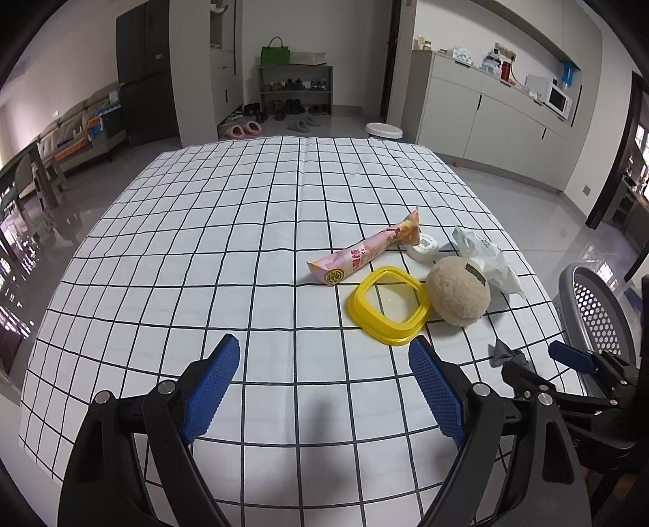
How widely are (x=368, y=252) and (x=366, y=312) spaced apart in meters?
0.059

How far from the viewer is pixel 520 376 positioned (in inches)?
4.90

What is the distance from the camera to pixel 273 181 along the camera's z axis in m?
0.364

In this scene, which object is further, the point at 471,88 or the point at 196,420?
the point at 471,88

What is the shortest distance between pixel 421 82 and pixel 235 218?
1.662 meters

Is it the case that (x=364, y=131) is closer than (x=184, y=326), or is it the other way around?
(x=184, y=326)

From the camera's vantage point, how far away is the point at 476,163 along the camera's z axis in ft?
5.186

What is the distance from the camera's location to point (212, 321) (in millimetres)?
199

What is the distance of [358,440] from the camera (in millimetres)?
142

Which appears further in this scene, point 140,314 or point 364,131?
point 364,131

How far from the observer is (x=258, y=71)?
6.443 feet

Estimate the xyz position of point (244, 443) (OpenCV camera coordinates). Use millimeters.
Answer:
(-55, 118, 135)

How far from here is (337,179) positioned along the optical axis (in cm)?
37.6

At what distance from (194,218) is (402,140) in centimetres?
180.9

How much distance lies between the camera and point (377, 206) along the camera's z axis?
32.9cm

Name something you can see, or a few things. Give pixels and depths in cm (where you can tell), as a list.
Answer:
- microwave (560,99)
- shoe rack (296,87): 214.2 cm
- small white jar (424,248): 26.2 cm
- sofa (73,134)

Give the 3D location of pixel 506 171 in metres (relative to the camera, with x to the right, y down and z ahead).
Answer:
(1.580, -0.869, 1.606)

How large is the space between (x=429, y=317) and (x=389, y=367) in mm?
65
